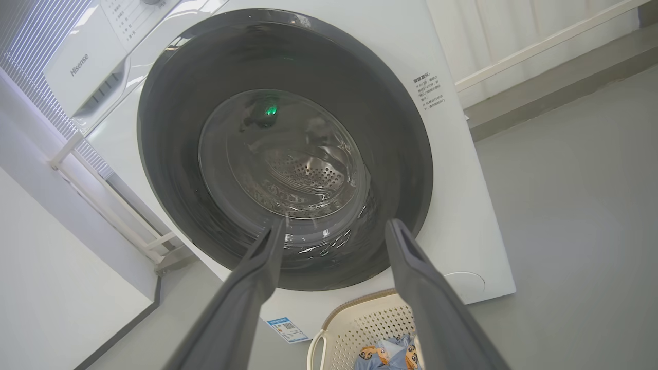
(1) How far back from pixel (407,55) is pixel (102,100) along the optical axis? Measure in meters. No need to be exact. Reply in plain English.
Solution: 0.09 meters.
(2) How far back from pixel (209,114) is pixel (199,206) along the optical axis? Measure in meters. No need to be exact. Reply in plain English.
Solution: 0.08 meters.
(3) How far back from the washing machine near (457,205) is pixel (312,276) along the optical axis? Measure in meters. No need to be exact. Reply in plain English.
Solution: 0.08 meters.
(4) What depth would a depth sensor at the camera report for pixel (308,184)? Measure in meters. No need to be exact. Reply in plain English.
Solution: 0.47 meters from the camera.
(5) Depth reading at pixel (79,20)? Measure in meters. No need to be exact. Reply in plain English.
Solution: It's 0.35 meters away.
(6) Can you estimate how far pixel (308,184) is from pixel (407,55)? Measure in meters. No need to be exact. Reply in plain English.
Solution: They're about 0.26 meters apart.
